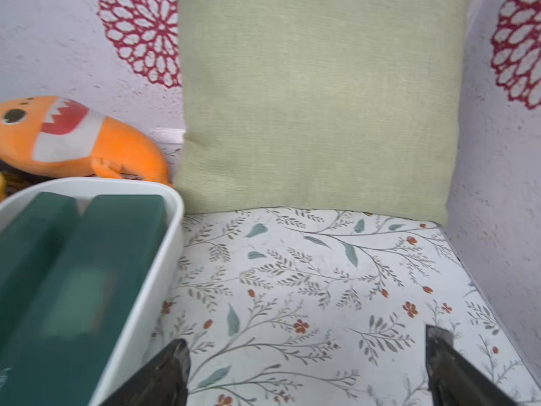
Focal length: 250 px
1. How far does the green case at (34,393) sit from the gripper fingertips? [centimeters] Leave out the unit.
19.0
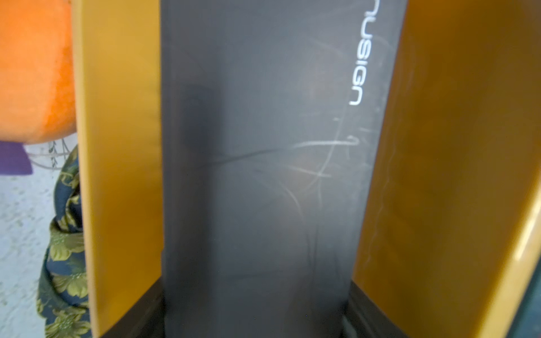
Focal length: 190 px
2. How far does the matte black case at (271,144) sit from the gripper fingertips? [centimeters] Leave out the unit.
6.9
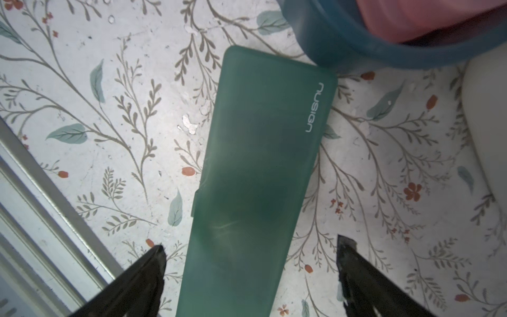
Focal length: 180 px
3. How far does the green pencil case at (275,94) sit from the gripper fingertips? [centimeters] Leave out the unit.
8.6
